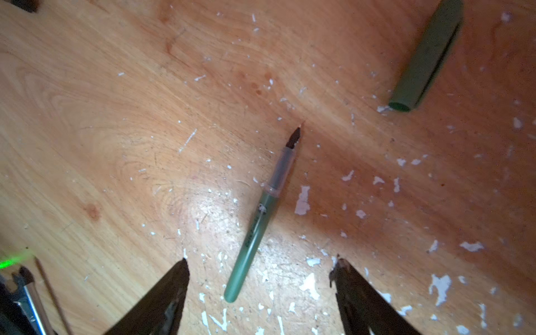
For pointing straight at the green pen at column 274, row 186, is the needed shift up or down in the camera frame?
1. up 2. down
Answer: 1
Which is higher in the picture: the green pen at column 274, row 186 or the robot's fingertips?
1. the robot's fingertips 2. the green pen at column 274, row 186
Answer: 2
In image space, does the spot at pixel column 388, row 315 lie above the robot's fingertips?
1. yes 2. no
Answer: 2
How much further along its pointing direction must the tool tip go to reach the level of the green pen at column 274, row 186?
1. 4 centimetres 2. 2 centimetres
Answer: 1
